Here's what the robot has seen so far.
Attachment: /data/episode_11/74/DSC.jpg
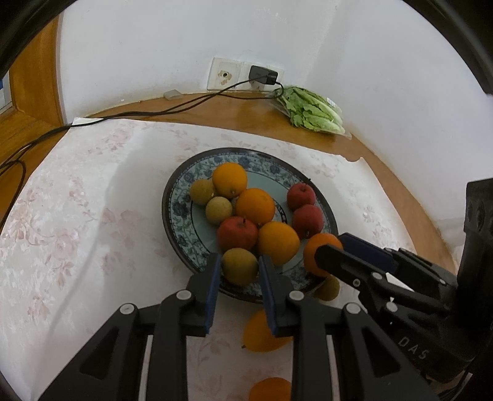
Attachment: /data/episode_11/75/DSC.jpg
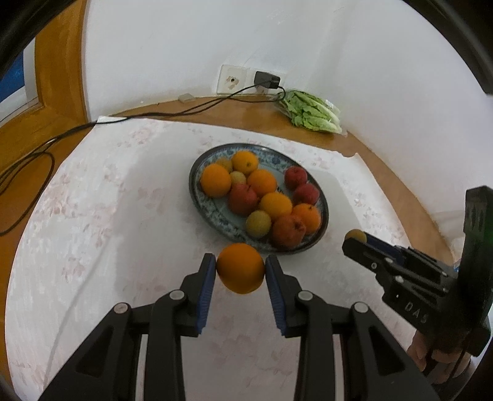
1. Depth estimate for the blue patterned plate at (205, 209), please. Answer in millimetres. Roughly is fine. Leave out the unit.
188
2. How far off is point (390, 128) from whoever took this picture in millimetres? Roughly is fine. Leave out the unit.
444
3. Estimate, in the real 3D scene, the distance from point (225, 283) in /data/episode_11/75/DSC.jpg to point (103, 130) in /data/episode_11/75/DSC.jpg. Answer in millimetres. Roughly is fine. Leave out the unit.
333
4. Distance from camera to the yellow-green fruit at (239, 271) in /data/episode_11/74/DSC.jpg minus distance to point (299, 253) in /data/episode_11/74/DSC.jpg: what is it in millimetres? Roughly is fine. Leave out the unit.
-50
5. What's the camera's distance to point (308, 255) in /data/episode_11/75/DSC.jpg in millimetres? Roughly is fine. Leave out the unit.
197
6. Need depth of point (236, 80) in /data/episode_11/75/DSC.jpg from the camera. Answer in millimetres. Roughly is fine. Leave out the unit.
437
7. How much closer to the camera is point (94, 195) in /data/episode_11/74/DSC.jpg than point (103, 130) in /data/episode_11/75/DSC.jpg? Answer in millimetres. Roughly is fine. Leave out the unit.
104
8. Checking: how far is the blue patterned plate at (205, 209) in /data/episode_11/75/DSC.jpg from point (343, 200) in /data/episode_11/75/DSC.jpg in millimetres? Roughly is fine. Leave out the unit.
224
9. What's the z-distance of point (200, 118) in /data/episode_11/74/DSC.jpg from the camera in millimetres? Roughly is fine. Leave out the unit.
301
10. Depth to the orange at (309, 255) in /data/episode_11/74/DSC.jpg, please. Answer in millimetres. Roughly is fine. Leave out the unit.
137
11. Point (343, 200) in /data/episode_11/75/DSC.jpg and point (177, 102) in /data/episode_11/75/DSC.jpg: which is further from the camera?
point (177, 102) in /data/episode_11/75/DSC.jpg
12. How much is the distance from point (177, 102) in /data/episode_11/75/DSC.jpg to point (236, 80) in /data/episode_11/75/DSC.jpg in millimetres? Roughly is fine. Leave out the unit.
184
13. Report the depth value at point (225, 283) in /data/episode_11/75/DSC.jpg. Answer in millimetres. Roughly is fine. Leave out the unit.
117
